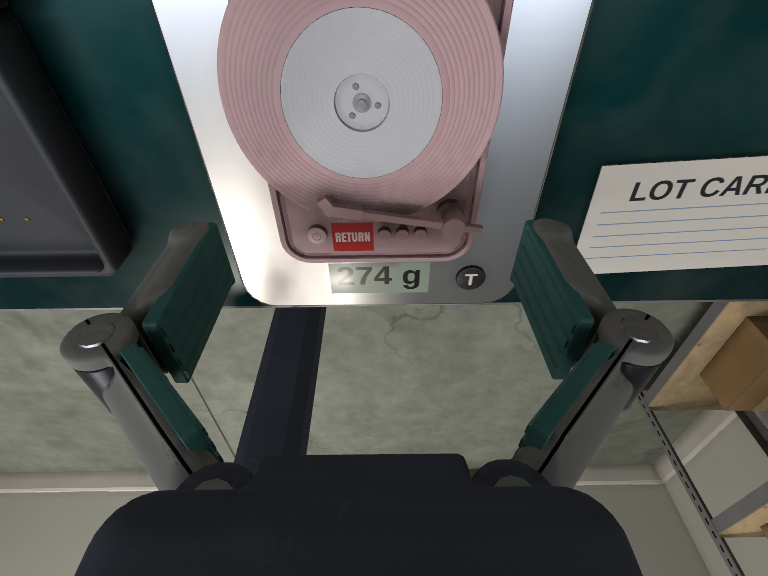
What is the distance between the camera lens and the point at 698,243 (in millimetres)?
250

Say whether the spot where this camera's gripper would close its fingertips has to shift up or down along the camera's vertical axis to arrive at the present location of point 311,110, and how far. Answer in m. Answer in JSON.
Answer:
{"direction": "up", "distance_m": 0.046}

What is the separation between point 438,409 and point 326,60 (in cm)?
178.1

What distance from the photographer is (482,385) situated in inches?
65.44

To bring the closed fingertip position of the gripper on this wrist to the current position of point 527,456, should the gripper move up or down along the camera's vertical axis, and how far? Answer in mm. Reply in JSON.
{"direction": "down", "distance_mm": 45}

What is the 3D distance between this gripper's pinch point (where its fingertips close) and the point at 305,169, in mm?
41

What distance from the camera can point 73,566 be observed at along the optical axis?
1845mm

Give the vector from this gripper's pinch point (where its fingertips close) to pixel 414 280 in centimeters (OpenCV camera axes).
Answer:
(2.3, 0.8, 11.1)

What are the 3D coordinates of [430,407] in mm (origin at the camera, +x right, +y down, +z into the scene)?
(203, 521, 1769)

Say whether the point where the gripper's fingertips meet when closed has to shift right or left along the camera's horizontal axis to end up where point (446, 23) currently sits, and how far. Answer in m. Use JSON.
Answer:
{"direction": "right", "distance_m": 0.022}

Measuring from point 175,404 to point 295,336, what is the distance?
0.65 m

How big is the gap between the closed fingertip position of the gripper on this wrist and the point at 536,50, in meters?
0.11

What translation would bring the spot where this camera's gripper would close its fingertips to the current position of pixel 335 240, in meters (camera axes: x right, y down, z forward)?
(-0.017, -0.008, 0.043)

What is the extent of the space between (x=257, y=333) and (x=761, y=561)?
6.872 feet

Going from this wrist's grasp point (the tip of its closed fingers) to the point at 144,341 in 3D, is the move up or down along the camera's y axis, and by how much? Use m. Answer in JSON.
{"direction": "down", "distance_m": 0.026}

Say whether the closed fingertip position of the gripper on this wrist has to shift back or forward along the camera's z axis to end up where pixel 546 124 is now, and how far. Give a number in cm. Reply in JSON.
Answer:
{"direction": "forward", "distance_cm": 4.9}

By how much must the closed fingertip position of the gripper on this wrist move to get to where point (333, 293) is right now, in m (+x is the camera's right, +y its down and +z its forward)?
(-0.028, 0.016, 0.118)

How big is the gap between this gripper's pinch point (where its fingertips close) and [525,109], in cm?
10.5

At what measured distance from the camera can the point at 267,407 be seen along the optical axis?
607 millimetres

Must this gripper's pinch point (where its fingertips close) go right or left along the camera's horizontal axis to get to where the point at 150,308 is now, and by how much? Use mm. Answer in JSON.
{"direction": "left", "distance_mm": 54}
